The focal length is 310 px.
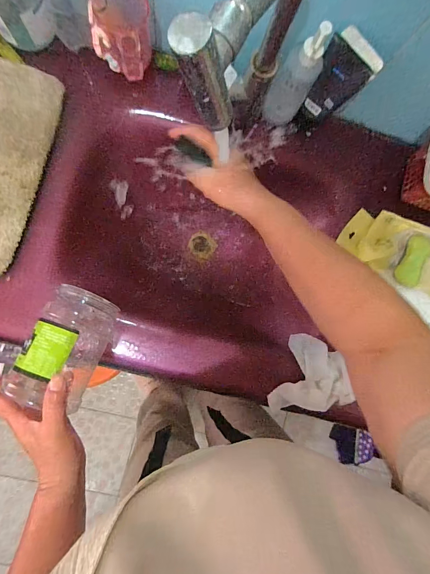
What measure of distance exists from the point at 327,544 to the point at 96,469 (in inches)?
49.92

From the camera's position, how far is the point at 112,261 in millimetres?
578

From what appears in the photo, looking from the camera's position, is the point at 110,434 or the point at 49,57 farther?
the point at 110,434

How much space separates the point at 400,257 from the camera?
21.21 inches

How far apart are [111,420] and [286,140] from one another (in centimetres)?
118.6

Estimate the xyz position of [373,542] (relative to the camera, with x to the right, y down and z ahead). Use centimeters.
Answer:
(9.0, 14.6, 17.6)

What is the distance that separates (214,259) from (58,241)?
286 millimetres

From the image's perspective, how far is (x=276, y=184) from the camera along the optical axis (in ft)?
1.87

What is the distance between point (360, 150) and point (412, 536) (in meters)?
0.57

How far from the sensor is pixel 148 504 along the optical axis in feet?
0.84

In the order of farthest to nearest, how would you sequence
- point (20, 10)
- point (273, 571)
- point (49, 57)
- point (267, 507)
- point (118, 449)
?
point (118, 449) → point (49, 57) → point (20, 10) → point (267, 507) → point (273, 571)

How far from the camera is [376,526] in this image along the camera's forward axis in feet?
0.60

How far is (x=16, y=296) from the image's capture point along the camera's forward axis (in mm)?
505

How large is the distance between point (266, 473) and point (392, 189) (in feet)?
1.73

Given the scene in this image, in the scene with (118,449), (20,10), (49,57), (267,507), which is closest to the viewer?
(267,507)

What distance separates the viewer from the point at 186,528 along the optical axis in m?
0.23

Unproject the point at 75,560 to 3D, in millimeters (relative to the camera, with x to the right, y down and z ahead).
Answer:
(-106, 209, 235)

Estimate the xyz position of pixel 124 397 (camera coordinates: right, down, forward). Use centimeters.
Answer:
(-36.8, 44.9, 125.1)

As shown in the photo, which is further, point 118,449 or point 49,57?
point 118,449

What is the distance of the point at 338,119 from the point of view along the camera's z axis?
54.0 centimetres

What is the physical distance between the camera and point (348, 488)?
0.21 metres

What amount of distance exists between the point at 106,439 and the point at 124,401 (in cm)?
15.7

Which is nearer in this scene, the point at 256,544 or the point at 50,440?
the point at 256,544
